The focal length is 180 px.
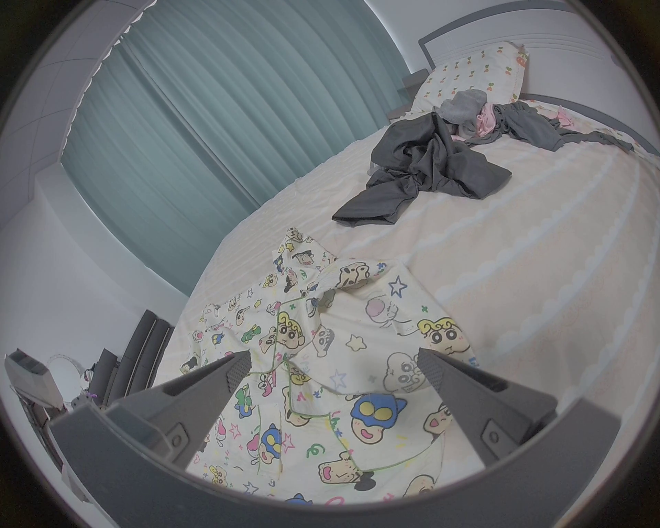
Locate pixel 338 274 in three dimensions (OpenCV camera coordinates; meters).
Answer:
(0.011, 0.012, 0.223)

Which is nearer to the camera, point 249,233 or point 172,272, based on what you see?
point 249,233

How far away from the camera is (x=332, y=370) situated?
0.184 meters

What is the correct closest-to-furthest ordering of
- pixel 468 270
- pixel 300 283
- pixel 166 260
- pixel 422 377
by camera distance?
pixel 422 377, pixel 468 270, pixel 300 283, pixel 166 260

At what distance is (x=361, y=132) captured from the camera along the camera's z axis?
118.3cm

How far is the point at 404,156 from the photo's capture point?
292 mm

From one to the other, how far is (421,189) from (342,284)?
24.9 cm

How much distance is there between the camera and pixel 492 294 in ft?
0.453

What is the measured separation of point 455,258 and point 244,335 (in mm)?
366

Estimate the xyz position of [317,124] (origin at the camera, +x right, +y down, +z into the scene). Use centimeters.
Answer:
(-9.1, -103.9, 111.7)

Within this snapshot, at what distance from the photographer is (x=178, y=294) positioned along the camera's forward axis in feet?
6.272

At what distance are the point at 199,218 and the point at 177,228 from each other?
12.25 inches

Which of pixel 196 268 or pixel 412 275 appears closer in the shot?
pixel 412 275

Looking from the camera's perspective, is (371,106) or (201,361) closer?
(201,361)

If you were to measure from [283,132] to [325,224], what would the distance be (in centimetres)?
117.6

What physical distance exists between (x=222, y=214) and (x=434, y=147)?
1684 millimetres

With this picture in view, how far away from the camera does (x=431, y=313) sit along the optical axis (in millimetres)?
155

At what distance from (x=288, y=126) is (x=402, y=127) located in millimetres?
1182

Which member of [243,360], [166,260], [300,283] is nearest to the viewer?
[243,360]

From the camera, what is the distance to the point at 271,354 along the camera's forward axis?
0.793 ft

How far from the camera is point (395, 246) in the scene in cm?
25.2

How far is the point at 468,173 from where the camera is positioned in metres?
0.213

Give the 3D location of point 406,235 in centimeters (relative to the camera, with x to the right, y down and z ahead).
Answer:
(11.6, -4.4, 25.4)
